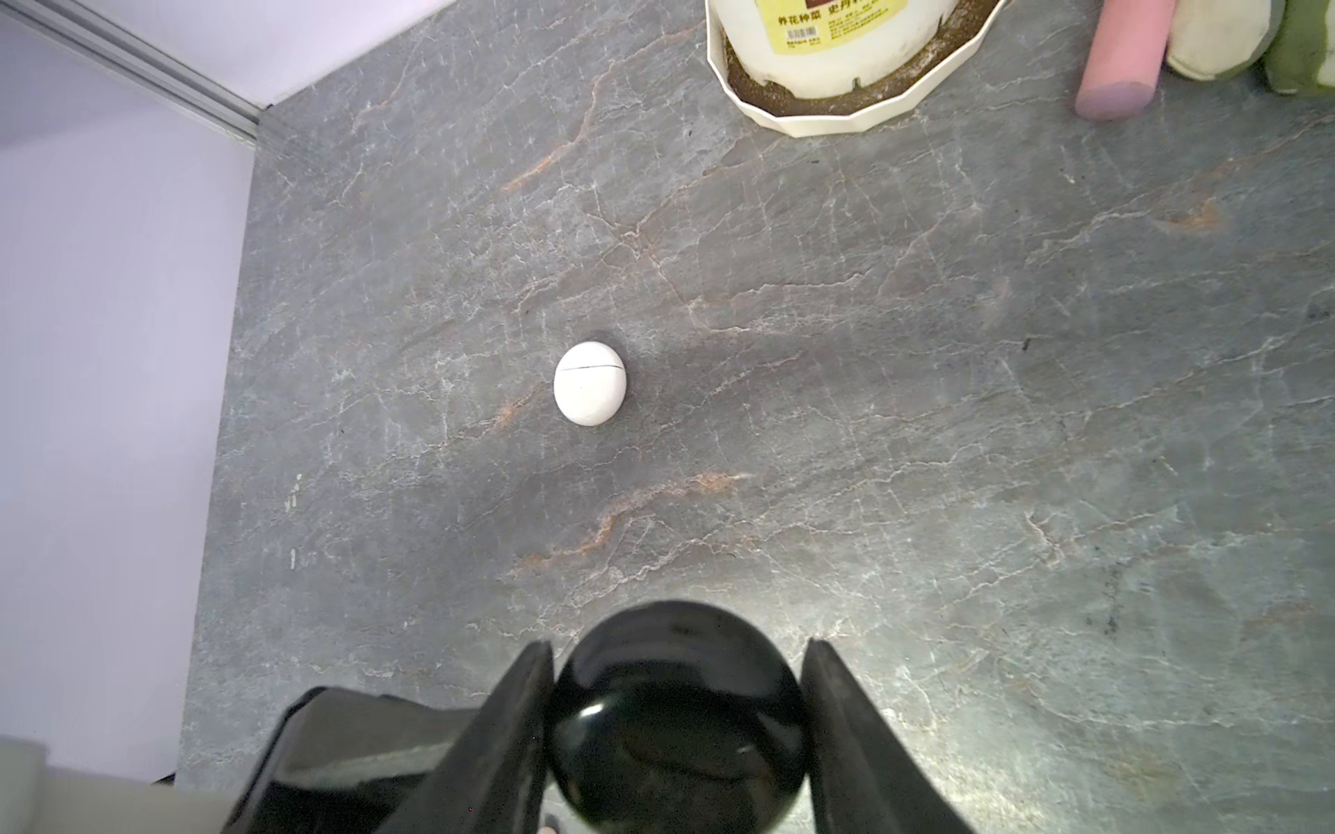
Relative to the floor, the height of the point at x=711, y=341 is 0 mm.
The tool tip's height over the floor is 165 mm.
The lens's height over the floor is 258 mm.
